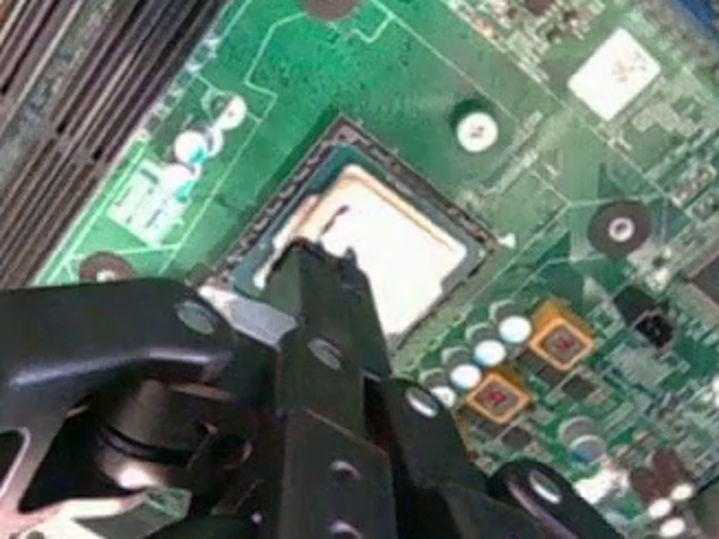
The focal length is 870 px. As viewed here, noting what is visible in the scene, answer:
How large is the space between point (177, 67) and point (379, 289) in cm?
5.9

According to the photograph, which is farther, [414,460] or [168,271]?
[168,271]

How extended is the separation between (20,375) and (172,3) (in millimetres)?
91

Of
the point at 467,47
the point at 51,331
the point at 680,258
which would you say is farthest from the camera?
the point at 680,258

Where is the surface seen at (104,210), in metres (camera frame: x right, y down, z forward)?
(-0.053, -0.012, 0.178)

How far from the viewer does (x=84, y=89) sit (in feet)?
0.531

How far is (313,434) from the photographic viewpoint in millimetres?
95

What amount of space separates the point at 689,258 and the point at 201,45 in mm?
107

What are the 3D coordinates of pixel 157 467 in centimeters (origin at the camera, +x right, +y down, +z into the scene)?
(-2.5, 2.5, 10.6)

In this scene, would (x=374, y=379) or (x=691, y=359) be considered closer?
(x=374, y=379)

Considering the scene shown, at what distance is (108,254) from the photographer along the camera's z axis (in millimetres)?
181

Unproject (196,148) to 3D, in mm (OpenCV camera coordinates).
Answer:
(-32, -24, 172)

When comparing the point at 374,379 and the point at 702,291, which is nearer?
the point at 374,379

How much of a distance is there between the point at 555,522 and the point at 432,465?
0.058 feet

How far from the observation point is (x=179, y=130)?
0.171 meters

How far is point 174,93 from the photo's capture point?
16.8 centimetres

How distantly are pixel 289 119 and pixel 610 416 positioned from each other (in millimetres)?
101

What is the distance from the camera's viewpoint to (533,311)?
0.624ft

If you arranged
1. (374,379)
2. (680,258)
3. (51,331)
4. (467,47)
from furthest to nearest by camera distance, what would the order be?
1. (680,258)
2. (467,47)
3. (374,379)
4. (51,331)

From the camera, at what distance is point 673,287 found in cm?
19.1

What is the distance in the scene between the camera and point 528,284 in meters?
0.190

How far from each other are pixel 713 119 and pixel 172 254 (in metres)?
0.109

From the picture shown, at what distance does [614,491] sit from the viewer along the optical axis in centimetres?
21.5
